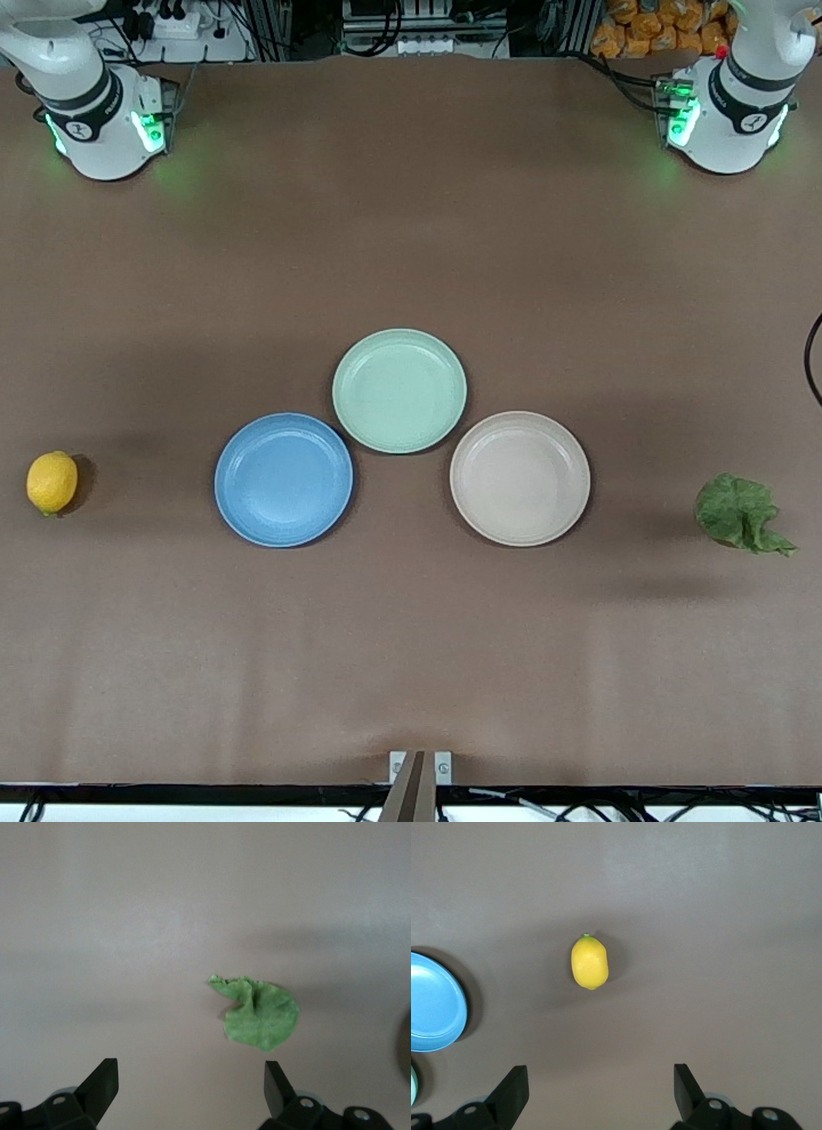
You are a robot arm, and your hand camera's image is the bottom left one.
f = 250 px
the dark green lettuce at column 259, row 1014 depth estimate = 372 millimeters.
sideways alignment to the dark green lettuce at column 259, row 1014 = 88 millimeters to the right.
